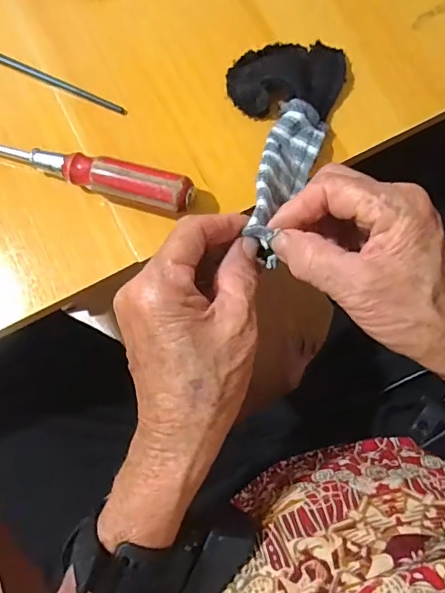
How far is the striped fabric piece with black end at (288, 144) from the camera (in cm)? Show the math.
Opposite edges: (341, 49), (265, 266)
Actual size ≈ 14.6 cm
Apparent size = √((341 - 265)² + (266 - 49)²) = 230 px
Focal length ≈ 500 px
Depth = focal length · actual size / apparent size = 500 · 14.6 / 230 = 31.7 cm
